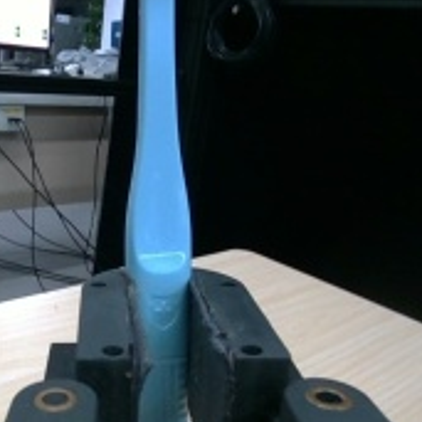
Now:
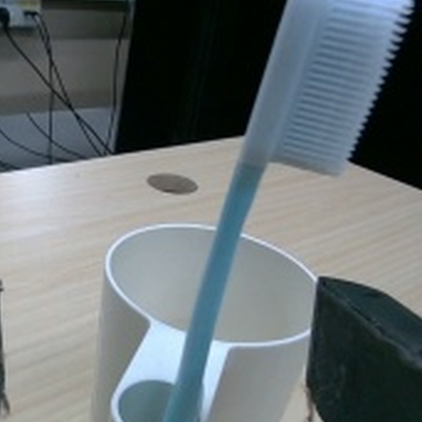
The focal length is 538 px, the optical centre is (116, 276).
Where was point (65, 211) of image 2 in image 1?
[44, 349]
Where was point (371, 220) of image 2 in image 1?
[341, 346]
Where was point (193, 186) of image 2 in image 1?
hidden
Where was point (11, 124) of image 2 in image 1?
out of view
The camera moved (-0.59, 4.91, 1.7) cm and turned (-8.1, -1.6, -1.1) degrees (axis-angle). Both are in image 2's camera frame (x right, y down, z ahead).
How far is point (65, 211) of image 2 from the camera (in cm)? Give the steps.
In image 1: (44, 349)
Lens distortion: small
Corrected for the turn = (44, 349) rotated by (8.1, 1.6, 1.1) degrees = (59, 271)
Parallax in y = 271 - 211 = 60 px
Pixels from centre = 271 - 276 = -5 px
Depth = (focal length · move down - pixels from centre · move ahead) / parallax = (538 · 4.91 - (-5) · 1.7) / 60 = (2641.58 - (-8.5)) / 60 = 2650.08 / 60 = 44.2 cm
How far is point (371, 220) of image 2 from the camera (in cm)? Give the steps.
In image 1: (341, 346)
Lens distortion: small
Corrected for the turn = (341, 346) rotated by (8.1, 1.6, 1.1) degrees = (356, 274)
Parallax in y = 274 - 220 = 54 px
Pixels from centre = 274 - 276 = -2 px
Depth = (focal length · move down - pixels from centre · move ahead) / parallax = (538 · 4.91 - (-2) · 1.7) / 54 = (2641.58 - (-3.4)) / 54 = 2644.98 / 54 = 49.0 cm
